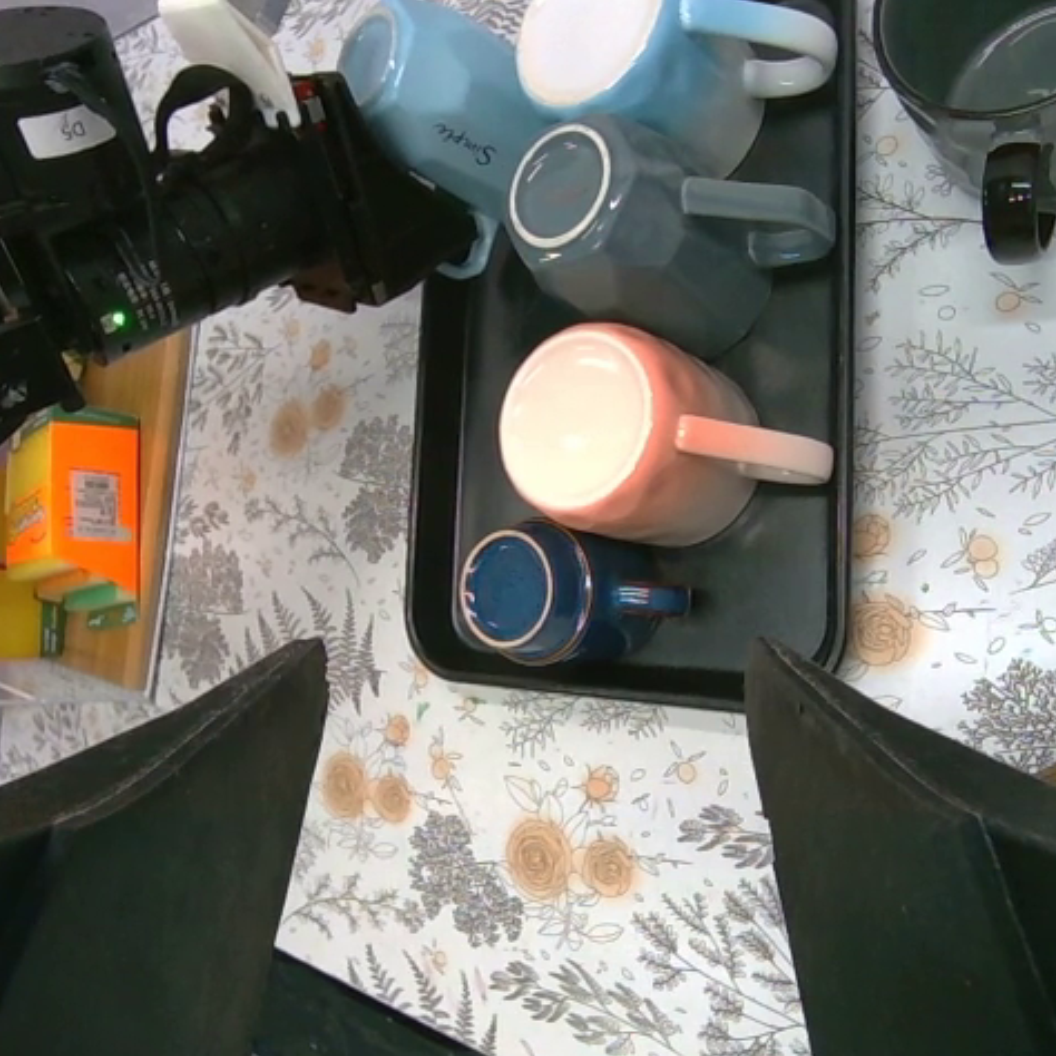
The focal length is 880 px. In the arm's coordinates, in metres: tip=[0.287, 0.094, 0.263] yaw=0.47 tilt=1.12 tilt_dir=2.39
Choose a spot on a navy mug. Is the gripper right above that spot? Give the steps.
Navy mug: at (549, 593)
Going straight down, the gripper lands at: (907, 659)
Offset right in the image ≈ -0.119 m
Offset up in the image ≈ 0.027 m
Image right, in the arm's axes = (cos(yaw), sin(yaw)) = (cos(0.47), sin(0.47)) = (0.892, 0.453)
Image up, in the arm's axes = (-sin(yaw), cos(yaw)) = (-0.453, 0.892)
Move = offset right · image right + offset up · image up = -0.119 · (0.892, 0.453) + 0.027 · (-0.453, 0.892) = (-0.118, -0.030) m
New position = tip + move = (0.287, 0.094) + (-0.118, -0.030) = (0.169, 0.064) m
Length of the move = √((-0.118)² + (-0.030)²) = 0.122 m
Lined up (within 0.02 m)? 0.122 ≥ 0.02, so no
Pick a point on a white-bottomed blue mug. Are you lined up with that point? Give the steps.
White-bottomed blue mug: at (662, 63)
Going straight down, the gripper lands at: (907, 659)
Offset right in the image ≈ -0.058 m
Offset up in the image ≈ 0.236 m
Image right, in the arm's axes = (cos(yaw), sin(yaw)) = (cos(0.47), sin(0.47)) = (0.892, 0.453)
Image up, in the arm's axes = (-sin(yaw), cos(yaw)) = (-0.453, 0.892)
Move = offset right · image right + offset up · image up = -0.058 · (0.892, 0.453) + 0.236 · (-0.453, 0.892) = (-0.159, 0.184) m
New position = tip + move = (0.287, 0.094) + (-0.159, 0.184) = (0.128, 0.278) m
Length of the move = √((-0.159)² + 0.184²) = 0.243 m
Lined up (within 0.02 m)? 0.243 ≥ 0.02, so no
